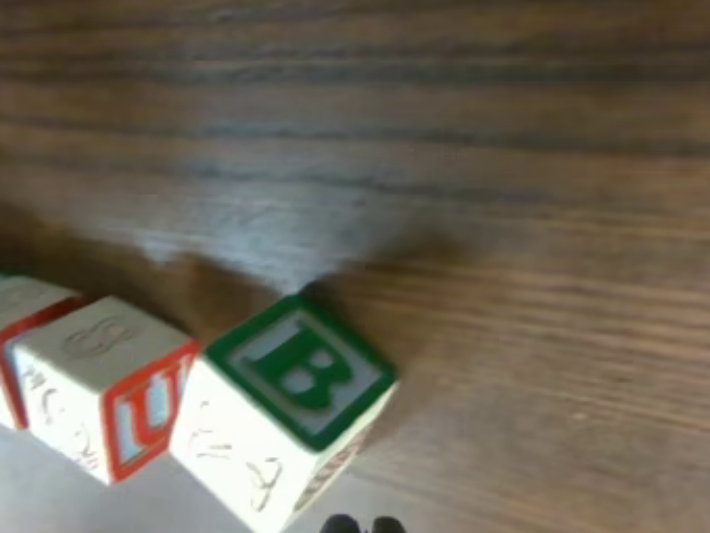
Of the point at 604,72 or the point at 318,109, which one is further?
the point at 318,109

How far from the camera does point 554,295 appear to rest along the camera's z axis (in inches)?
4.35

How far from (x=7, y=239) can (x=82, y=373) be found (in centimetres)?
7.5

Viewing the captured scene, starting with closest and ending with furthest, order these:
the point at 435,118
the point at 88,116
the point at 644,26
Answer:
the point at 644,26, the point at 435,118, the point at 88,116

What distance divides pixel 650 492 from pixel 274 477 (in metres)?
0.065

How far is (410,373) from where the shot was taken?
0.134m

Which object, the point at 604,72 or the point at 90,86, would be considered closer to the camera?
the point at 604,72

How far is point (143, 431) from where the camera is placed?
15.9 centimetres

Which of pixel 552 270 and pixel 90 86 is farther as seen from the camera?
pixel 90 86

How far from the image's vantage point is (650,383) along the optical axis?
0.107m

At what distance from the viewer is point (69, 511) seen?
0.835ft

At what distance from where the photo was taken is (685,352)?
102 millimetres

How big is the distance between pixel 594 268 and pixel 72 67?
0.409 feet

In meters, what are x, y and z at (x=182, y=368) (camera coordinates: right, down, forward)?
(-0.043, 0.025, 0.167)

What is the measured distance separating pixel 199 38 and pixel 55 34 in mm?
46

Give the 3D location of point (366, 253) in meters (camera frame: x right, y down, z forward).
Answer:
(0.002, -0.002, 0.130)

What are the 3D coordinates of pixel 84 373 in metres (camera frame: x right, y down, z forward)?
(-0.061, 0.024, 0.153)

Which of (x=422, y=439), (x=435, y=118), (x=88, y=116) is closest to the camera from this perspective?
(x=435, y=118)

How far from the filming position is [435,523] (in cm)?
14.5

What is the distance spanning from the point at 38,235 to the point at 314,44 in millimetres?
115

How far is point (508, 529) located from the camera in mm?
134

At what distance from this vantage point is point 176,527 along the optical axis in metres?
0.212

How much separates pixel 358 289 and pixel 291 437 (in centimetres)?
3.3
